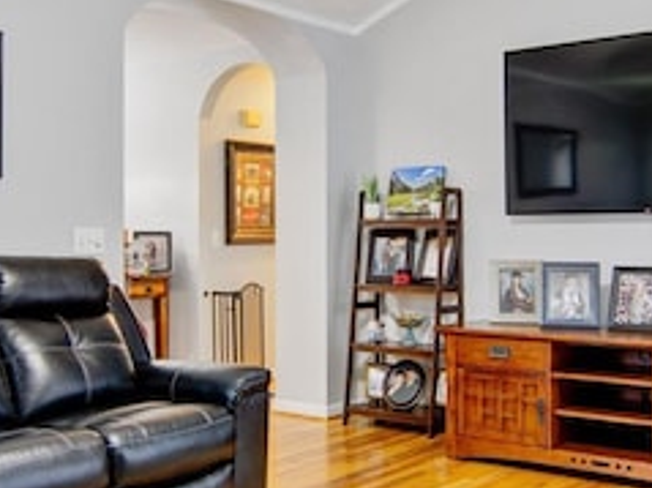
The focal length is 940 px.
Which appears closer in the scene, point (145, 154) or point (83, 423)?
point (83, 423)

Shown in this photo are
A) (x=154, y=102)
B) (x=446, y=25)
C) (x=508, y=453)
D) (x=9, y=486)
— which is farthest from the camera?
(x=154, y=102)

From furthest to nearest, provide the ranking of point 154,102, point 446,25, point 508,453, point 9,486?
point 154,102, point 446,25, point 508,453, point 9,486

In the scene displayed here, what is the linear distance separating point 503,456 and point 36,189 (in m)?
2.57

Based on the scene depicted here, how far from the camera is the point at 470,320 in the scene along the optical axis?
5.47 m

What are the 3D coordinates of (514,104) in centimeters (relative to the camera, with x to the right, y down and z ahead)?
(104, -77, 518)

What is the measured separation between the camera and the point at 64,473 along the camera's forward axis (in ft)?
9.86

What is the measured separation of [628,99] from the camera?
4.73m

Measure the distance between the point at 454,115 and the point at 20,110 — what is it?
2552 millimetres

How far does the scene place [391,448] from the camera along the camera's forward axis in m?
5.02

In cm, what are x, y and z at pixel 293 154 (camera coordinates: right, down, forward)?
(-21, -57, 589)

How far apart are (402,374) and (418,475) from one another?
1.16 metres

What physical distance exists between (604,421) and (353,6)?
283cm

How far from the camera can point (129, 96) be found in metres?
7.27

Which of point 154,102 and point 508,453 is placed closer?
point 508,453

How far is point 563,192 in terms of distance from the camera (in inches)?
197

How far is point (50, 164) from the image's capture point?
14.0 ft

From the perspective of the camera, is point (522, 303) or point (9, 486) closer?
point (9, 486)

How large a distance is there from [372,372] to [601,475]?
5.55 feet

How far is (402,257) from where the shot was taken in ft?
18.6

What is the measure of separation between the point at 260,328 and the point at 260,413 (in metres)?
3.61

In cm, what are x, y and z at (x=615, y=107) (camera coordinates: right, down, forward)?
(148, -70, 478)

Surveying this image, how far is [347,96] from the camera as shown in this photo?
19.2 feet
